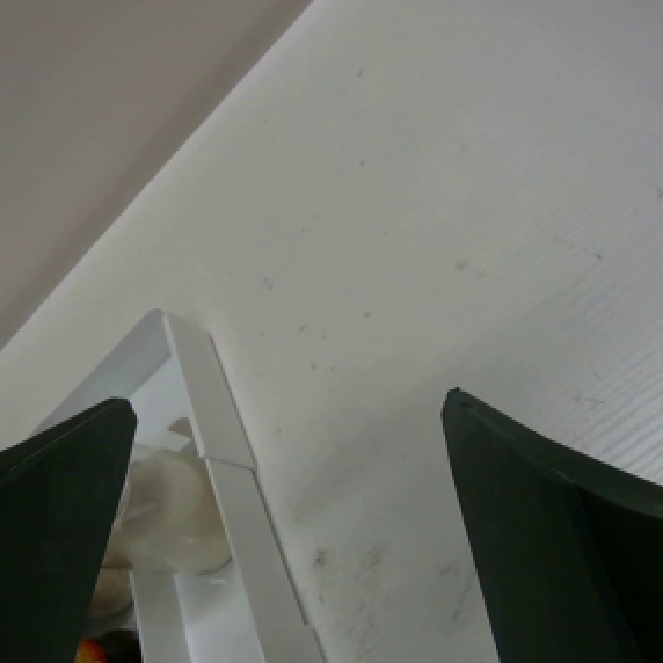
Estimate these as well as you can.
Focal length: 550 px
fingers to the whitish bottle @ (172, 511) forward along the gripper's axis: 1.0 inches
